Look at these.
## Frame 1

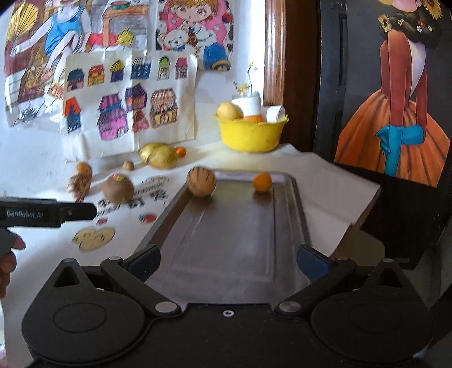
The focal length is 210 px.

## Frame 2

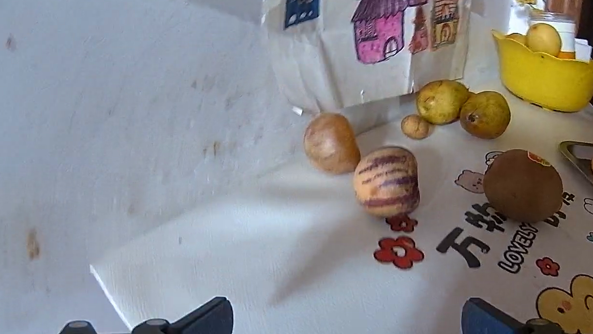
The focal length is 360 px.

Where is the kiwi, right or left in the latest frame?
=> right
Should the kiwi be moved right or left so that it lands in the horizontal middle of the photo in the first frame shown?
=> right
